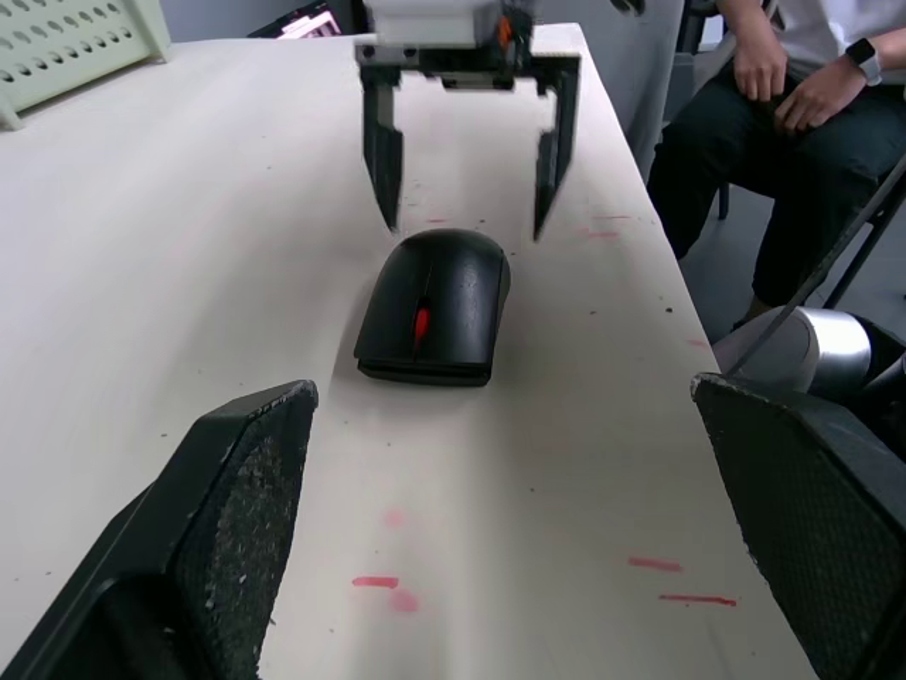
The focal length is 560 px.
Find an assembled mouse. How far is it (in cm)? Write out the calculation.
Position in the image: (432, 305)
Edges: (372, 293), (500, 320)
Size in pixels = √((500 - 372)² + (320 - 293)²) = 131 px
Physical size ≈ 6.0 cm
Depth = focal length × physical size / size in pixels = 560 × 6.0 / 131 = 25.6 cm
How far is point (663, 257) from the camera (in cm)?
30.0
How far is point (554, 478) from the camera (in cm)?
20.2
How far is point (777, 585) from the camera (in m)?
0.078
